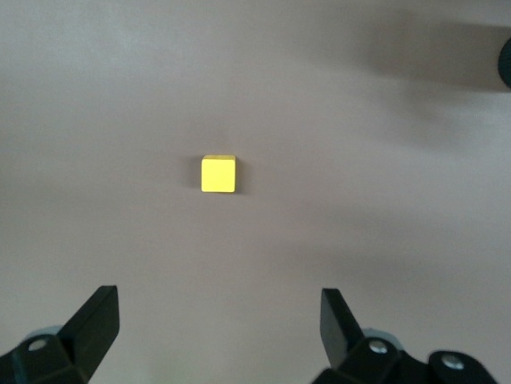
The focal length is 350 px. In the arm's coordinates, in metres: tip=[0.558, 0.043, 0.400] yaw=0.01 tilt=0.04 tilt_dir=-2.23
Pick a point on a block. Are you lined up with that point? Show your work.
Block: at (219, 174)
Where the gripper would land: (242, 172)
Error right in the image ≈ -0.032 m
Error up in the image ≈ 0.004 m
Image right, in the arm's axes = (cos(yaw), sin(yaw)) = (cos(0.01), sin(0.01)) = (1.000, 0.010)
Image up, in the arm's axes = (-sin(yaw), cos(yaw)) = (-0.010, 1.000)
Move = error right × image right + error up × image up = -0.032 × (1.000, 0.010) + 0.004 × (-0.010, 1.000) = (-0.032, 0.004) m
New position = tip + move = (0.558, 0.043) + (-0.032, 0.004) = (0.526, 0.047) m
Distance to move = √((-0.032)² + 0.004²) = 0.032 m
Lined up (within 0.02 m)? 0.032 ≥ 0.02, so no
